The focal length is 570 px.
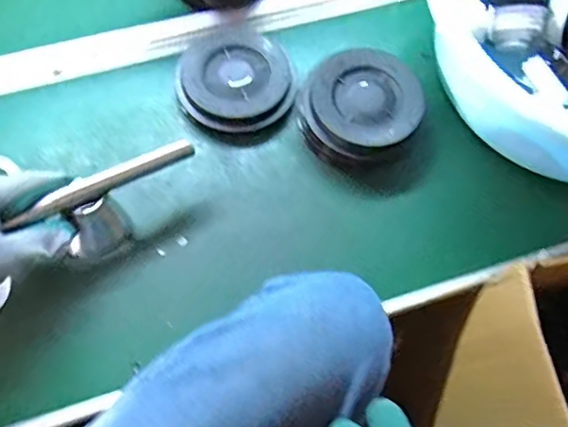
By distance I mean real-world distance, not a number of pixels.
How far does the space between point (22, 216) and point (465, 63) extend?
423 mm

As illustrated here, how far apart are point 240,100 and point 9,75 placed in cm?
24.1

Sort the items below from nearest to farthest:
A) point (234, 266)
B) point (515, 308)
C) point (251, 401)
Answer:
1. point (251, 401)
2. point (515, 308)
3. point (234, 266)

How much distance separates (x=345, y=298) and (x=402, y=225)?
0.663ft

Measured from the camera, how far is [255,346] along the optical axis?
37.1cm

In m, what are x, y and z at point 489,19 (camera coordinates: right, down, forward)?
(0.209, -0.197, 0.575)

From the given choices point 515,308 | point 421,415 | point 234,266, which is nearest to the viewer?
point 515,308

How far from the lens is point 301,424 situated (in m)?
0.362

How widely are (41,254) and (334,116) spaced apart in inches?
11.35

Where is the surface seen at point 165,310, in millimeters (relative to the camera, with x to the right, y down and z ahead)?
(-109, 89, 521)

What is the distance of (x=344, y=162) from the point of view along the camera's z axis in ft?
1.896

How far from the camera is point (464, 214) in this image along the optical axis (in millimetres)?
572

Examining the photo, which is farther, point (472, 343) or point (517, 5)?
point (517, 5)

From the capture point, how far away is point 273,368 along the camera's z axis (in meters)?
0.364

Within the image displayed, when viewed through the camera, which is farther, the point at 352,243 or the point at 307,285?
the point at 352,243

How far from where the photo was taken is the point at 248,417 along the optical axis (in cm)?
35.7

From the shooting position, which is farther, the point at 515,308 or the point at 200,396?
the point at 515,308

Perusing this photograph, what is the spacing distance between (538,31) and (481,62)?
0.106 m

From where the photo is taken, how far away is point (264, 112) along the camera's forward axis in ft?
1.886

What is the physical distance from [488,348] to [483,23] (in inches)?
12.61

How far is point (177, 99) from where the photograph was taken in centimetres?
57.1

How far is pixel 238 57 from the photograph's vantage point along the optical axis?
0.582m

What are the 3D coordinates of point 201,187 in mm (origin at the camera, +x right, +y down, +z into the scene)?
(-80, -25, 550)
